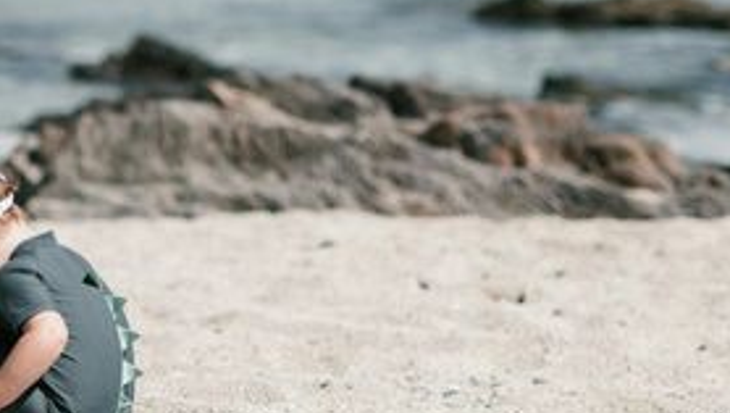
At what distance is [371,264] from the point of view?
7.38m

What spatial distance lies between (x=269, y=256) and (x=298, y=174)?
44.1 inches

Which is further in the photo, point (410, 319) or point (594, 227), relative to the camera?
point (594, 227)

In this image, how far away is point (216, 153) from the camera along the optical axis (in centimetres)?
868

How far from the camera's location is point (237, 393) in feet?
18.0

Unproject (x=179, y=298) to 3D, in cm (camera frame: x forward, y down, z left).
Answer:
(673, 30, 60)

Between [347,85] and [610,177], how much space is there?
189cm

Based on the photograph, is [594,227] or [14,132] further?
[14,132]

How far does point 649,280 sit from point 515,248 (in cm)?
63

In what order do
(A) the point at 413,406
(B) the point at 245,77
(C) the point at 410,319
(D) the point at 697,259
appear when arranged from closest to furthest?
(A) the point at 413,406, (C) the point at 410,319, (D) the point at 697,259, (B) the point at 245,77

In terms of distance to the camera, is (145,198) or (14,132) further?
(14,132)

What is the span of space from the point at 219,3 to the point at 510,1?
2.16 m

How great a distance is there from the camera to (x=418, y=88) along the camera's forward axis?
10692mm

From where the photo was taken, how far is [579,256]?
764 cm

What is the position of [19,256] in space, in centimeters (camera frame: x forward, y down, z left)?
(462, 11, 78)

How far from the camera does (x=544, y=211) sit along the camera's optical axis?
8391mm

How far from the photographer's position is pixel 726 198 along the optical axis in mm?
8693

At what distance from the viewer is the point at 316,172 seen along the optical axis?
338 inches

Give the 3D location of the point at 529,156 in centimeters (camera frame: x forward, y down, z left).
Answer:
(920, -22, -72)

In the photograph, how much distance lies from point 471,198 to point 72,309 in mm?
4006

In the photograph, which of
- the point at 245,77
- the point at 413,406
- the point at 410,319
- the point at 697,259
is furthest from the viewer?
the point at 245,77

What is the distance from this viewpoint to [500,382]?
5.73 meters

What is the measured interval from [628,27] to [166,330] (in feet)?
30.5
